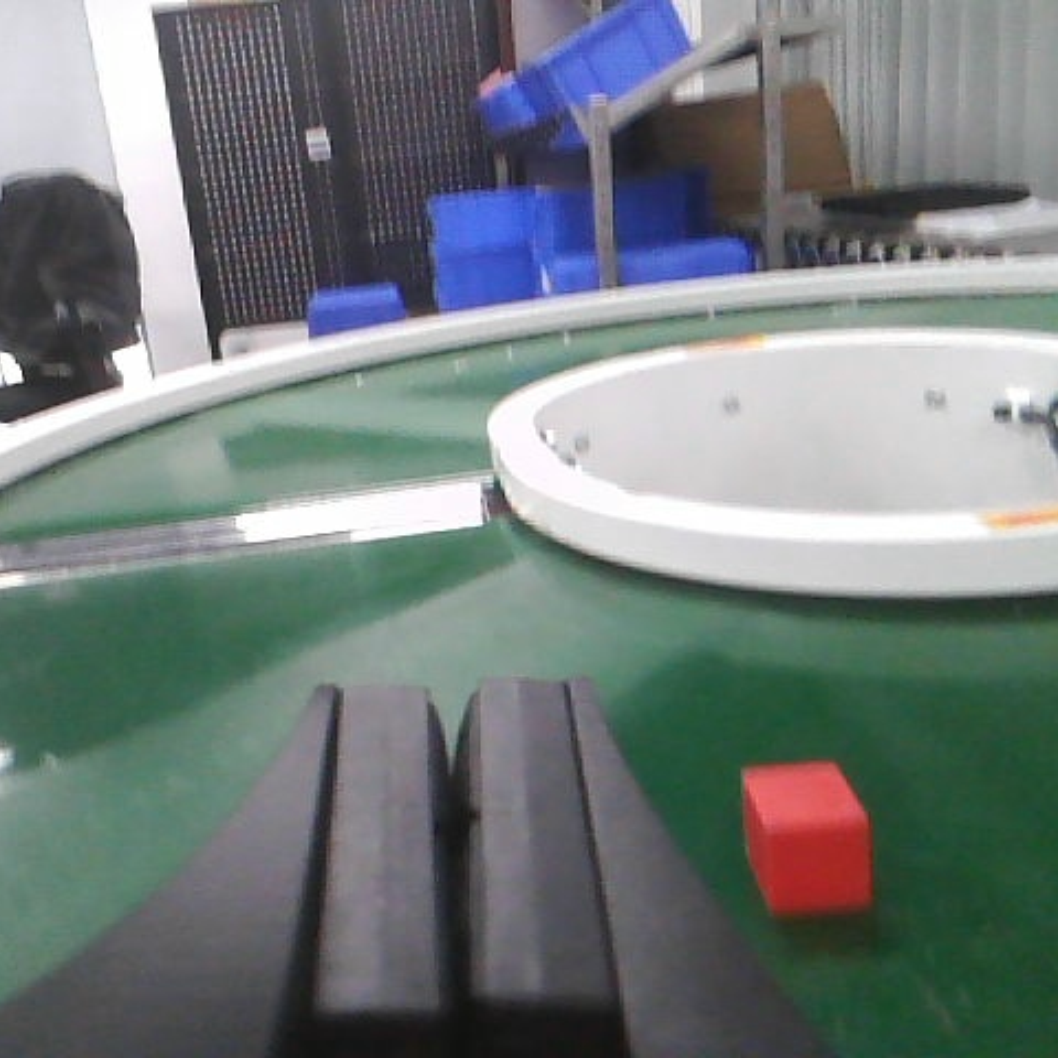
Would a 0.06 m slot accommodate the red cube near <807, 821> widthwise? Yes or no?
yes
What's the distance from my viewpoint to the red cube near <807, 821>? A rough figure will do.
approx. 37 cm
